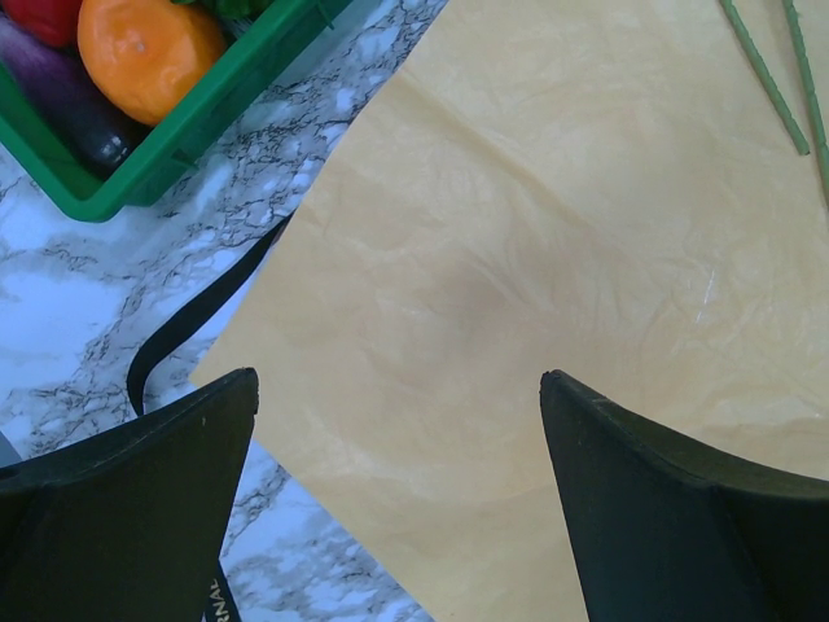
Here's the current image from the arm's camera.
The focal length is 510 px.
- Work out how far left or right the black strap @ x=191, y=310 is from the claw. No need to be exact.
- Maybe 15 centimeters to the left.
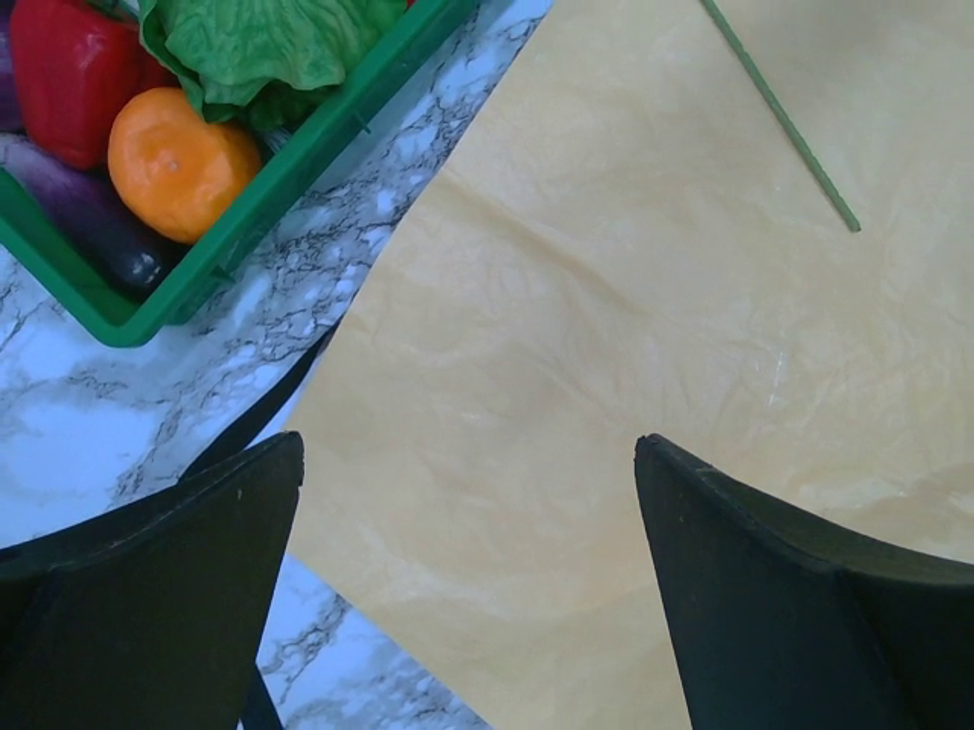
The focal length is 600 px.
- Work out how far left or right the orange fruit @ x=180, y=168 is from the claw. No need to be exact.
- Maybe 16 centimeters to the left.
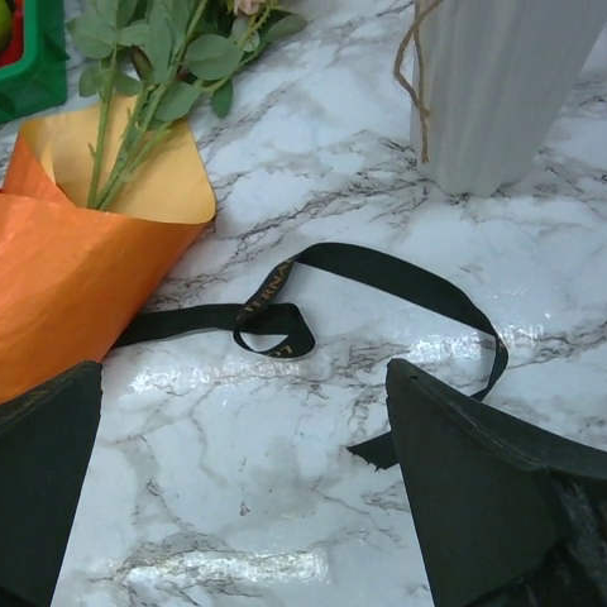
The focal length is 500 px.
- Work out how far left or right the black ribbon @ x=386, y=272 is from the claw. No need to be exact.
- Maybe 9 centimeters to the right.
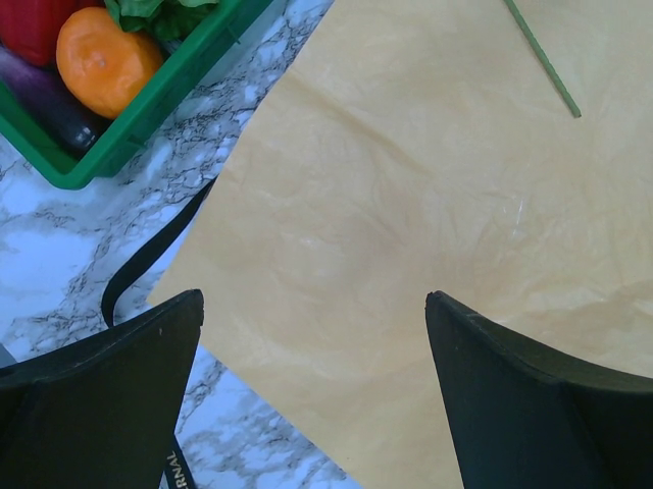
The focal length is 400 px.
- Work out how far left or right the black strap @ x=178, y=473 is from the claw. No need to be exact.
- Maybe 14 centimeters to the left.
